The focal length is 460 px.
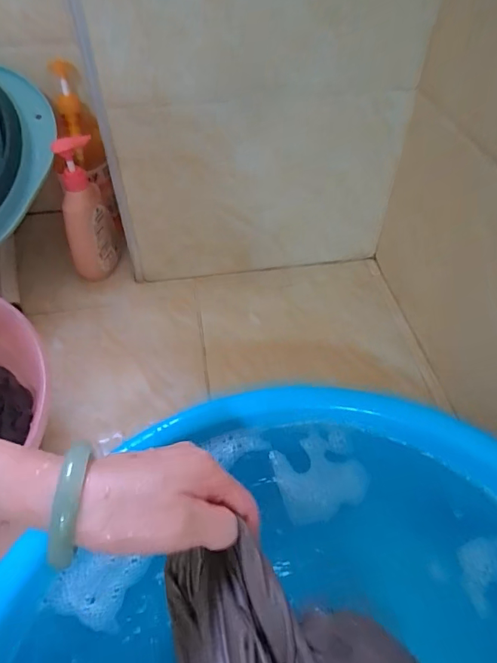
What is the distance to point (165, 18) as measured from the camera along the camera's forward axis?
1.869 feet

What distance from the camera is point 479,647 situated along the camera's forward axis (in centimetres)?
32.2

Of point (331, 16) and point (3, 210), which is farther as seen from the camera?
point (3, 210)

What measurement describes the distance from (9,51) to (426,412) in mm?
754

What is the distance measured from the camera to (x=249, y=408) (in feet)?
1.360

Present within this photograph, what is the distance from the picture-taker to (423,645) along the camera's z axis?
32.0 centimetres

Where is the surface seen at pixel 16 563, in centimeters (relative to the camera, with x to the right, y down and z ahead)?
(-17.0, 17.0, 33.4)

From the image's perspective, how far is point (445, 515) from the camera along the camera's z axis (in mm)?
377

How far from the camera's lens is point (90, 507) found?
0.760 feet

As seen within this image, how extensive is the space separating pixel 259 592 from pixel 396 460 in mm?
200

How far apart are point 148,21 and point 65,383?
19.18 inches

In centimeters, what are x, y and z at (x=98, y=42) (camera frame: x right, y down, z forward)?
(-21.5, -41.4, 65.1)

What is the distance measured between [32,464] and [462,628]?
316mm

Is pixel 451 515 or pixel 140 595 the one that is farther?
pixel 451 515

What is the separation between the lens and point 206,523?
249 millimetres

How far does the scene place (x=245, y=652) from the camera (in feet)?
0.720

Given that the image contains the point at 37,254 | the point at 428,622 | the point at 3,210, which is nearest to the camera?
the point at 428,622

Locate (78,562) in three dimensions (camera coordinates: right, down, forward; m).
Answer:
(-0.132, 0.179, 0.353)

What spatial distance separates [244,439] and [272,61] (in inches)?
17.51

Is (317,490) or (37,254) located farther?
(37,254)

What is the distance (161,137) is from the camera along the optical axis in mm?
597

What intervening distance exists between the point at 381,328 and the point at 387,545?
0.411 metres

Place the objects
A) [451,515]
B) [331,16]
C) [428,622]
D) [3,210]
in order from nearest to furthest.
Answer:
[428,622]
[451,515]
[331,16]
[3,210]
